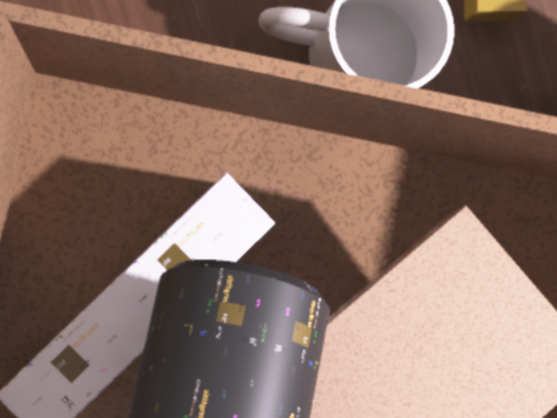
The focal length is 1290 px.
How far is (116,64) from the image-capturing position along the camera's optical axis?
0.689m

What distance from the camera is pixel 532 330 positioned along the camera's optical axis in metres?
0.684

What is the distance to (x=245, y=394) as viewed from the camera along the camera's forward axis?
23.03 inches

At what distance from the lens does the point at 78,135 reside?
30.79 inches

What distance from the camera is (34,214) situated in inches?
30.59

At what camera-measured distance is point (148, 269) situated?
699mm

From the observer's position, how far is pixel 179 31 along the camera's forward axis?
79.5 cm

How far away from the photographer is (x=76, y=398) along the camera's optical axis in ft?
2.268

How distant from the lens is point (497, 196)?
2.654 ft

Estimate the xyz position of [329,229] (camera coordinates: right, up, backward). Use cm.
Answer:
(3.1, -1.2, -79.6)
